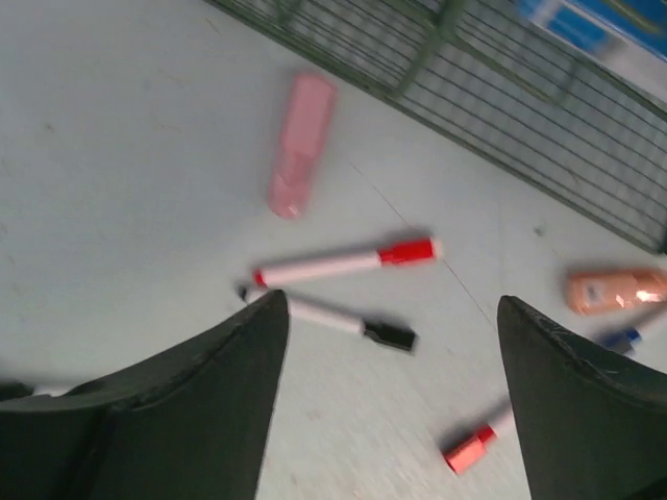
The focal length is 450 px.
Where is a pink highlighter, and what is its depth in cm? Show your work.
Position in the image: (314, 93)
Edge pixels: (283, 217), (319, 74)
Size in pixels = √((319 - 283)² + (217 - 74)²) = 147 px
True size ≈ 8.5 cm
Depth = focal length × true size / size in pixels = 450 × 8.5 / 147 = 26.0 cm
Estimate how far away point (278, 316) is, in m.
0.14
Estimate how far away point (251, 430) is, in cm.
11.2
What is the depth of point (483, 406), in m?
0.28
